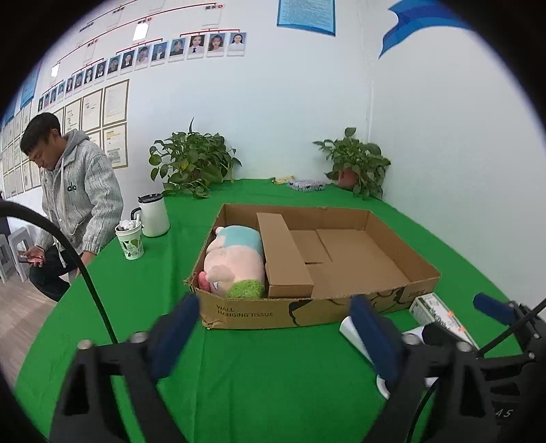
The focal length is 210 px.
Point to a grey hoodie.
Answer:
[77, 200]

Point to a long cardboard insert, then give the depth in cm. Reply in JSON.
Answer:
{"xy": [284, 251], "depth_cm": 35.2}

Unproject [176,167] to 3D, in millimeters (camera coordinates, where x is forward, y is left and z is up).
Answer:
(934, 495, 347)

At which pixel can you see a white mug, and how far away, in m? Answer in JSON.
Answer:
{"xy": [154, 214], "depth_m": 0.519}

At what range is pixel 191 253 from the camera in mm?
478

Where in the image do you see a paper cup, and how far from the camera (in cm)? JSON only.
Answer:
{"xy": [130, 240], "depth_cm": 41.2}

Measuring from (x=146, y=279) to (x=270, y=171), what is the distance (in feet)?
3.482

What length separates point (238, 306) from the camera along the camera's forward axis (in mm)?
267

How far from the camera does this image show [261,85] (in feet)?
3.379

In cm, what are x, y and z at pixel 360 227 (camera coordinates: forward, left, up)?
(64.3, -28.0, 2.6)

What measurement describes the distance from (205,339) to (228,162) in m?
1.019

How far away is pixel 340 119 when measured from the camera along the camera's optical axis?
1154 mm

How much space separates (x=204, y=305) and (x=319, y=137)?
1241mm

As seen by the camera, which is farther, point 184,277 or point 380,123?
point 380,123

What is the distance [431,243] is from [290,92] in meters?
1.124

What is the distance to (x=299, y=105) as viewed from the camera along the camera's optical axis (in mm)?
1106

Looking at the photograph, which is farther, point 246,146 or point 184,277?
point 246,146

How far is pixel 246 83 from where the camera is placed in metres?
1.017

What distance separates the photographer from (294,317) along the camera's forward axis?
0.295m

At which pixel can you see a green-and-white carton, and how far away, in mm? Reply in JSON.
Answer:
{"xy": [440, 315], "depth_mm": 275}

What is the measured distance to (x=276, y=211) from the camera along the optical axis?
1.938 ft

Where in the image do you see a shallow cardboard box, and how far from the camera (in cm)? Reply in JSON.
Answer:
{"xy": [245, 312], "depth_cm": 27.5}

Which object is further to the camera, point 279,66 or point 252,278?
point 279,66
